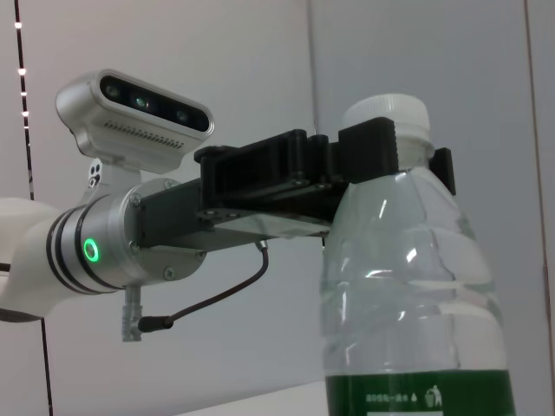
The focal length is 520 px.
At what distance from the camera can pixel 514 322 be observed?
50.3cm

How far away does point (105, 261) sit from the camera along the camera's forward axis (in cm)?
22.2

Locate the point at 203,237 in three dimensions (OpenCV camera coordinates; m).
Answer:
(-0.030, 0.011, 0.196)

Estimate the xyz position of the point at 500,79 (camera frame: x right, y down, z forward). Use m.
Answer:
(0.205, -0.123, 0.499)

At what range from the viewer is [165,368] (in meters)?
0.74

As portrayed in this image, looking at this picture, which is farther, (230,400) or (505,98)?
(230,400)

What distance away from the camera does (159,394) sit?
0.74 meters

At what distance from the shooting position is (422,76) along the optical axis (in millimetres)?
595

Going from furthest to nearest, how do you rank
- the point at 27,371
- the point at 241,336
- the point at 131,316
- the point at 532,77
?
the point at 241,336 → the point at 27,371 → the point at 532,77 → the point at 131,316

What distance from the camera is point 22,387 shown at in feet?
2.22

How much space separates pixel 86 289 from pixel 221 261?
1.671ft

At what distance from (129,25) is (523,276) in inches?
22.47

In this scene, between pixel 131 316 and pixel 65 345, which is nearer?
pixel 131 316

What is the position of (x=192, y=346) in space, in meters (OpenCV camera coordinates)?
(-0.130, 0.197, 0.756)

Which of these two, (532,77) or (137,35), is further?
(137,35)

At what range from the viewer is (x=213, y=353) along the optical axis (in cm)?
76.7

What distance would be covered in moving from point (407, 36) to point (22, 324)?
595 millimetres

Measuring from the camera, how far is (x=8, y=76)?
0.65 m

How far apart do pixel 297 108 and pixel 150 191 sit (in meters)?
0.61

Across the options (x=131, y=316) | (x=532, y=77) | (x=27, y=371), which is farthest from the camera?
(x=27, y=371)

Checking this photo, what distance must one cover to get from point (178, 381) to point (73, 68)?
0.45 m

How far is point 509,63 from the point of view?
0.49 metres

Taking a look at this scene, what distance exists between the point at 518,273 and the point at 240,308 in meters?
0.41
